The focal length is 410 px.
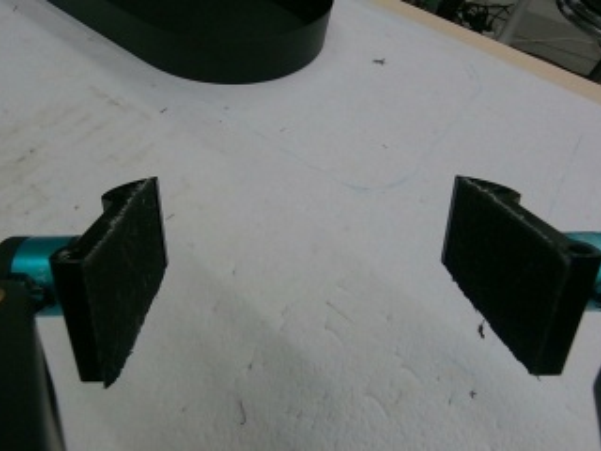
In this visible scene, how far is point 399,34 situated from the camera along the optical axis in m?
0.330

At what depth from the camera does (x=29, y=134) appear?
0.208 metres

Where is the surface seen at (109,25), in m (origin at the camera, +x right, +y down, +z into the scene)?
(-0.126, -0.132, 0.259)

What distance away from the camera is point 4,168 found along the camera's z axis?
0.630 feet

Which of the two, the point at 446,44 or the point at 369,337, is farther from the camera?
the point at 446,44

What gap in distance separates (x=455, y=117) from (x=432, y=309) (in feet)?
0.480

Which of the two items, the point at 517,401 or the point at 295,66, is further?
the point at 295,66

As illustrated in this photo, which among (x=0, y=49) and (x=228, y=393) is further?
(x=0, y=49)

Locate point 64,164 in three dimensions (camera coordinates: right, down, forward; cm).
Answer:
(-12.0, -3.1, 19.9)

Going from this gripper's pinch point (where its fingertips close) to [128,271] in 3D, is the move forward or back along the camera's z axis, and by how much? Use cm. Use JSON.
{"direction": "back", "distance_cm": 2.8}

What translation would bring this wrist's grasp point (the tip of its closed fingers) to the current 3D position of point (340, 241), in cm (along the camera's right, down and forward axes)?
(1.8, 0.1, 8.4)

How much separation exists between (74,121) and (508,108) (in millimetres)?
277

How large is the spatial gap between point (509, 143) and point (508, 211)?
7.83 inches

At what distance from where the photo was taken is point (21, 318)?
59 mm

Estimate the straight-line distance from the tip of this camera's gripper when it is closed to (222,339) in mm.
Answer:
68

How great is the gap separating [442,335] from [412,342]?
14 millimetres

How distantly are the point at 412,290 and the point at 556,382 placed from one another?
2.55 inches

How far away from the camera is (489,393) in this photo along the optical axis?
163mm

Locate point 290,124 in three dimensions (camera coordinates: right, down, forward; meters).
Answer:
(-0.006, -0.060, 0.243)

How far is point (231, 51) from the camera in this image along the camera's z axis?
0.242 m

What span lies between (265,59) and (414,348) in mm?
188

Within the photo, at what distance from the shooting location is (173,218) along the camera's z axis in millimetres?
190

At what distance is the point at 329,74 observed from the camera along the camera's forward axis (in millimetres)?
283

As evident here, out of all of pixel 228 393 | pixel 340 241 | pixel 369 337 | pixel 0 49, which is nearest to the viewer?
pixel 228 393

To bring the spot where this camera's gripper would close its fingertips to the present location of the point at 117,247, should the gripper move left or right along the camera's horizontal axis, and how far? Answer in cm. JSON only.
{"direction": "left", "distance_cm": 3.8}

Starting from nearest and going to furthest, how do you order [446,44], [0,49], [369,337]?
[369,337], [0,49], [446,44]

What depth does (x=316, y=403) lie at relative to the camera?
0.491 feet
